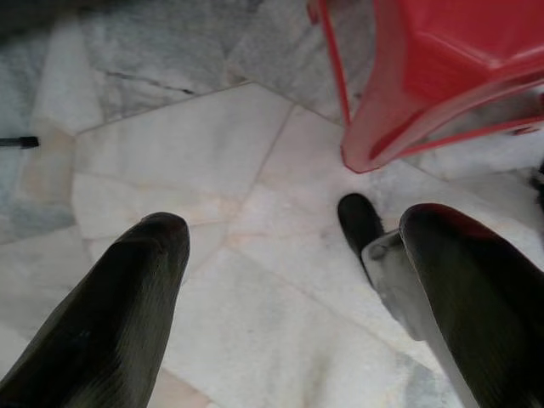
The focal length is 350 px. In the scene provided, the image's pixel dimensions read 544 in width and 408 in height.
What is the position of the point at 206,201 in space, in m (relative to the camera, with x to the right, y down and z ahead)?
(-0.135, -0.009, 0.691)

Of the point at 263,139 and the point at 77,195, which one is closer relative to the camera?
the point at 263,139

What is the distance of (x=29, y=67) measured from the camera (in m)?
0.747

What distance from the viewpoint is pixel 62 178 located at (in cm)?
75.0

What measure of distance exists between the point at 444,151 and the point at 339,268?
0.284m

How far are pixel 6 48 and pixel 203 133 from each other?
19.90 inches

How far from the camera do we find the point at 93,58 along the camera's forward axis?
71.0cm

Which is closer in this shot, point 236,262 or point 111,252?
point 111,252

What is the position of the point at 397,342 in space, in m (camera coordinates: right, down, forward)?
(0.232, 0.256, 0.646)

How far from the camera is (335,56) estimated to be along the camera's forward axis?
1.661 ft

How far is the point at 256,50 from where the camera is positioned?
64.6 cm

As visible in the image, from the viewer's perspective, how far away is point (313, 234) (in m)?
0.659

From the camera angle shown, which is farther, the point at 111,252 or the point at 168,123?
the point at 168,123

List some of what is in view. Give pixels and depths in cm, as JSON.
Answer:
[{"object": "marble floor", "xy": [171, 171], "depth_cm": 69.9}]

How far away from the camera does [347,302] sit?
2.155ft

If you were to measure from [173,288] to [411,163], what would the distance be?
1.975ft

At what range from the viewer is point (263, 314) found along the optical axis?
68.9 cm

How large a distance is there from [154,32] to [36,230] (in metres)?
0.514
